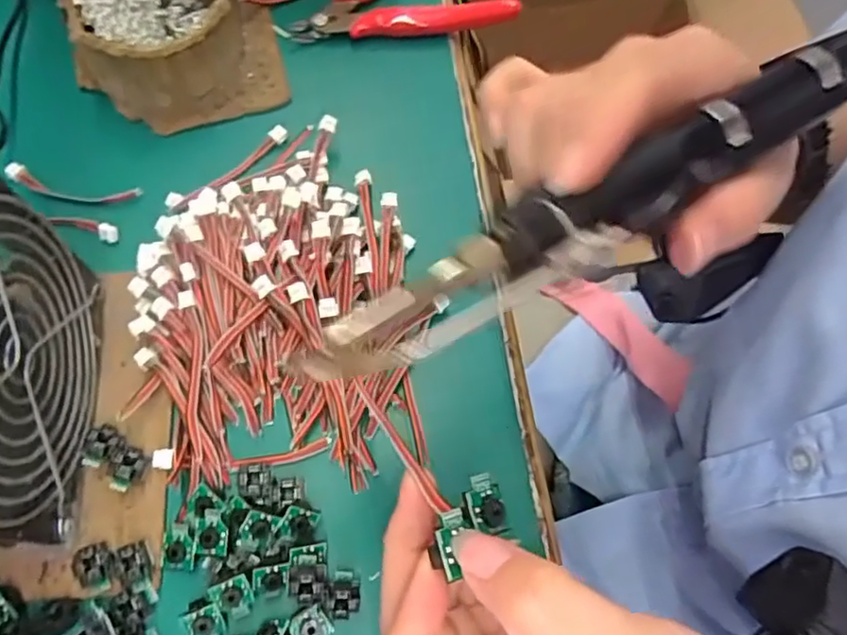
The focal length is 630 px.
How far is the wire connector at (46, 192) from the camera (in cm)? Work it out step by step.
Edges: (3, 170), (137, 199)
True span ~ 6.9 cm
Span in pixels = sqrt((137 - 3)**2 + (199 - 170)**2) = 137 px
Depth = focal length * true span / span in pixels = 630 * 6.9 / 137 = 31.7 cm
